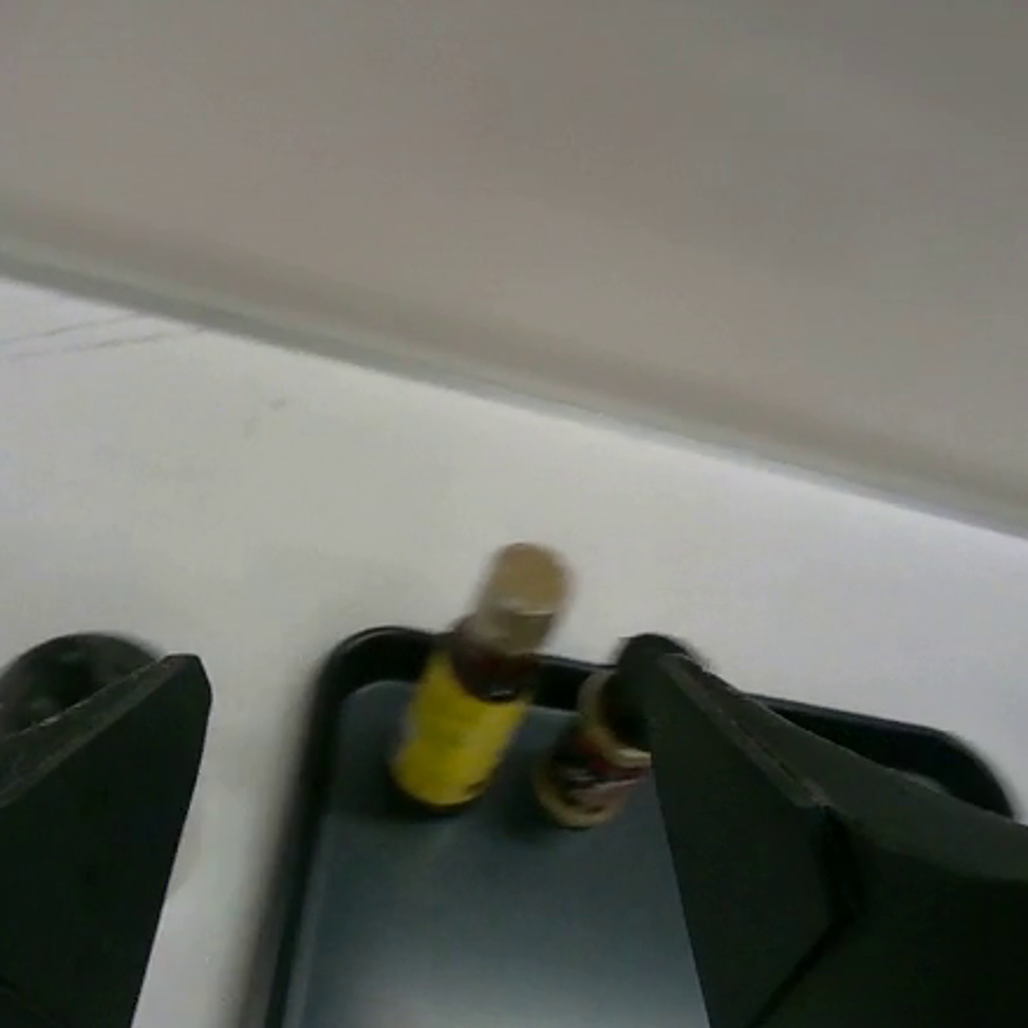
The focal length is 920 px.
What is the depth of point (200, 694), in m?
0.154
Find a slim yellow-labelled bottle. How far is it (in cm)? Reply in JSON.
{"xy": [476, 689], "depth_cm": 31.4}
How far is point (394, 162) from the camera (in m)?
0.460
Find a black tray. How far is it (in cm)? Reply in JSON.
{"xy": [481, 965], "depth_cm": 36.5}
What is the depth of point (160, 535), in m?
0.449
